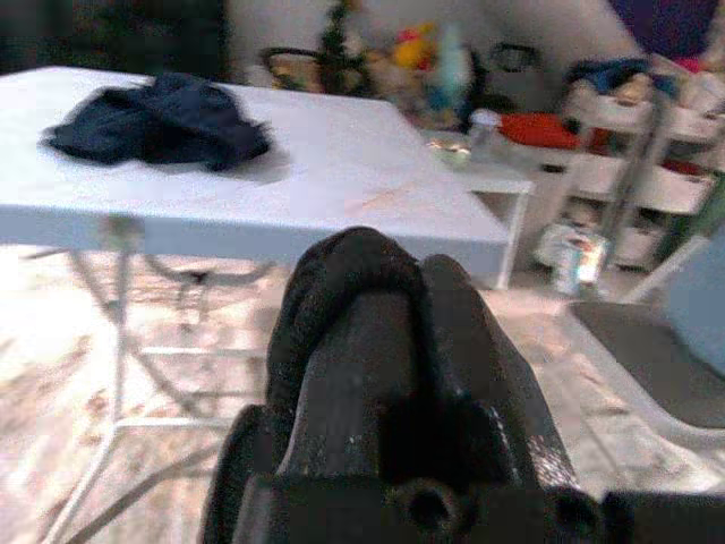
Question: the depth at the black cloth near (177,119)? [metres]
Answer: 0.477 metres

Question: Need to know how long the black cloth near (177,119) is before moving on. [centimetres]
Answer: 20.1 centimetres

